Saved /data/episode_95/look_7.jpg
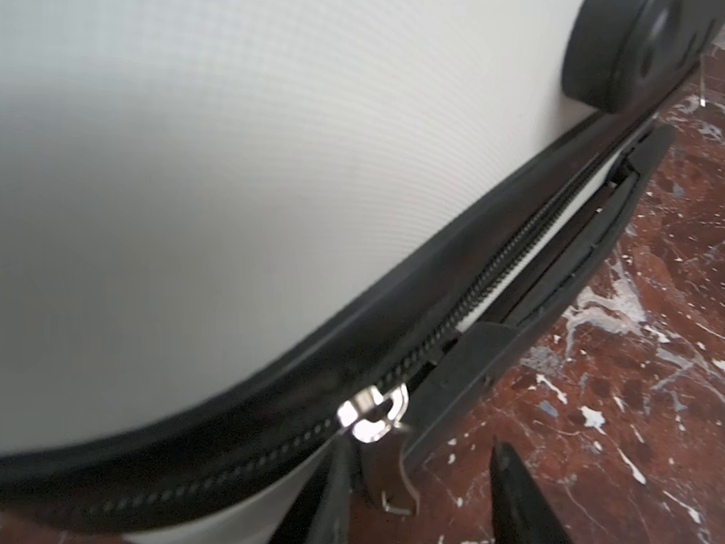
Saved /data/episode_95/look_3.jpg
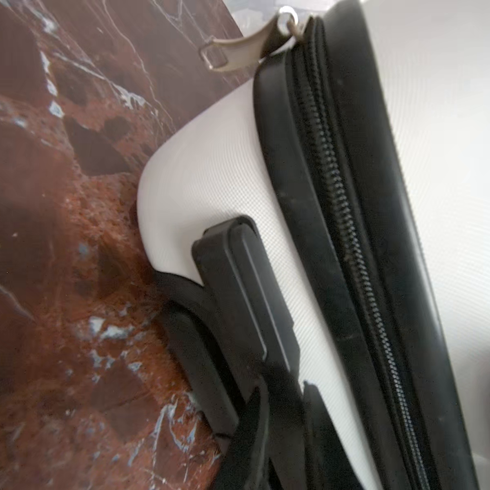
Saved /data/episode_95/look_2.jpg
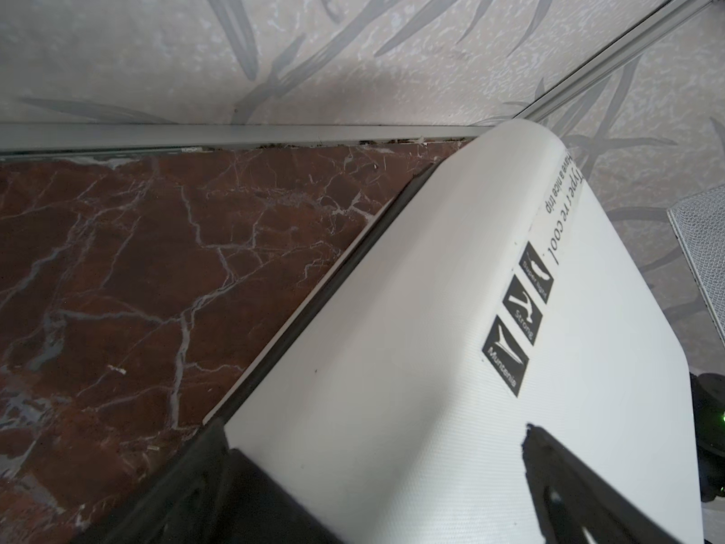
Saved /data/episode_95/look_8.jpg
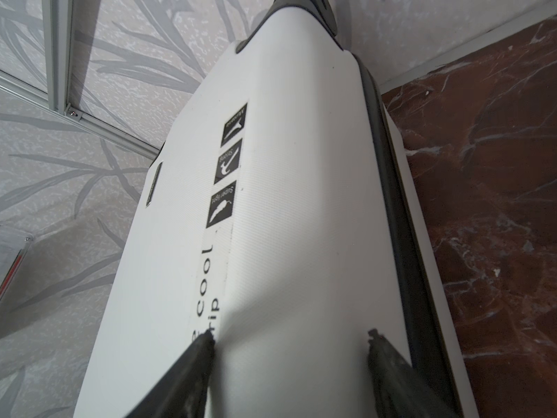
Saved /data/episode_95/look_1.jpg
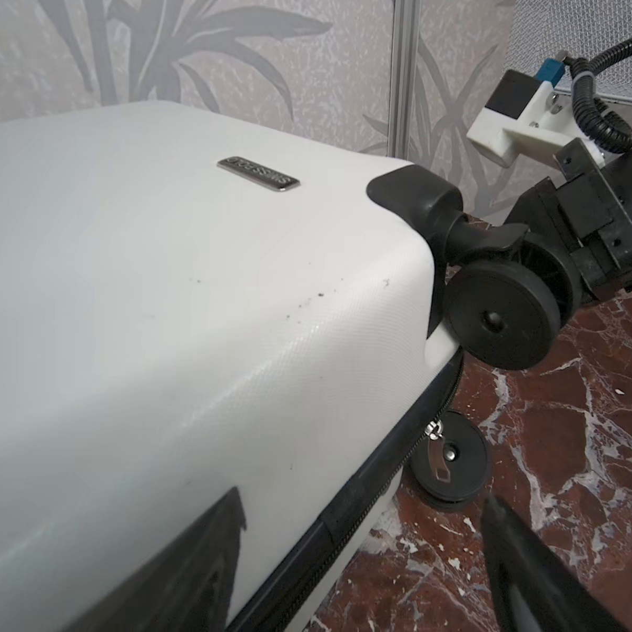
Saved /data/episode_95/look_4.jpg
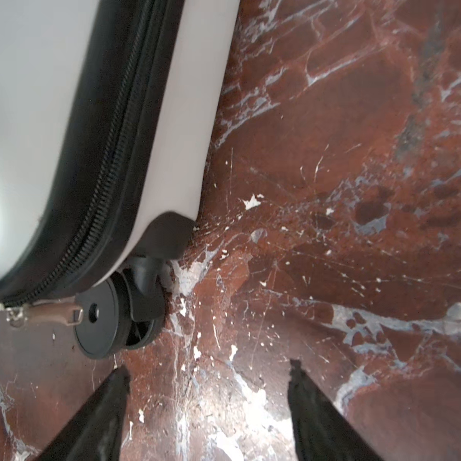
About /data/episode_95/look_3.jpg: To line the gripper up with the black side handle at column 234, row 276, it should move 2 centimetres to the left and 4 centimetres up.
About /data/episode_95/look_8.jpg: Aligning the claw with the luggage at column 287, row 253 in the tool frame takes 0 centimetres to the right and 3 centimetres up.
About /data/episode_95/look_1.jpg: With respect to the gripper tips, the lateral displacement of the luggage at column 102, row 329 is 7 centimetres to the left.
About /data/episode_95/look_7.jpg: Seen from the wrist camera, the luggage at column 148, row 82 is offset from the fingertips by 3 centimetres to the left.
